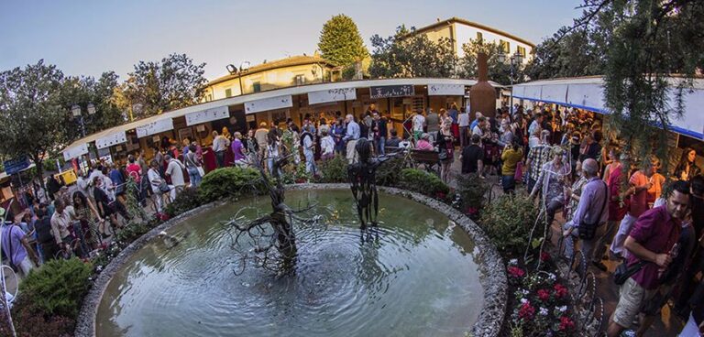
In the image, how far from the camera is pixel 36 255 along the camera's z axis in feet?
29.8

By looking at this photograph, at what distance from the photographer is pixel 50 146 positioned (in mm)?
19156

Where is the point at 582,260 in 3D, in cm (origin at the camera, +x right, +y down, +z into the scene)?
(304, 122, 549)

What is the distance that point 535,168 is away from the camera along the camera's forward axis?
828 centimetres

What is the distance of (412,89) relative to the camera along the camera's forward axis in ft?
63.9

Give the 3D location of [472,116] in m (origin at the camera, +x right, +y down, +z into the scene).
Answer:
(4.17, -1.79, 14.38)

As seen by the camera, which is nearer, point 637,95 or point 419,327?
point 637,95

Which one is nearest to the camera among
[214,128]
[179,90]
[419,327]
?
[419,327]

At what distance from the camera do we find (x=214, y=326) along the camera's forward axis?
5.64m

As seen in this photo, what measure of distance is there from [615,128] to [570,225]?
2522 mm

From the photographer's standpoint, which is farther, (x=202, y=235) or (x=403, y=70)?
(x=403, y=70)

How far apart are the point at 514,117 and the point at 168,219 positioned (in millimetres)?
11911

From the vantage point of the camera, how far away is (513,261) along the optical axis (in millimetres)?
6020

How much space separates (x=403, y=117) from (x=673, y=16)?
1810 cm

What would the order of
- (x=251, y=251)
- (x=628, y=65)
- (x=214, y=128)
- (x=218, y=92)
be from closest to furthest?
(x=628, y=65) < (x=251, y=251) < (x=214, y=128) < (x=218, y=92)

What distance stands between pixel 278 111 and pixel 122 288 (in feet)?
47.0

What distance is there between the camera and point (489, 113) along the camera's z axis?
47.2 feet

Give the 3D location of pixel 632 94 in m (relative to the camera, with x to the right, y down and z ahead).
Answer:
(2.47, -0.65, 3.67)

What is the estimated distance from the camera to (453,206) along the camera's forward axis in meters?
8.50

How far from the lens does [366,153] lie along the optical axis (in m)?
7.44

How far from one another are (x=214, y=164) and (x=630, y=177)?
1286 cm

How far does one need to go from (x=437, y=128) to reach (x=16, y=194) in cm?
1941

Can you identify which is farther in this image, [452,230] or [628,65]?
[452,230]
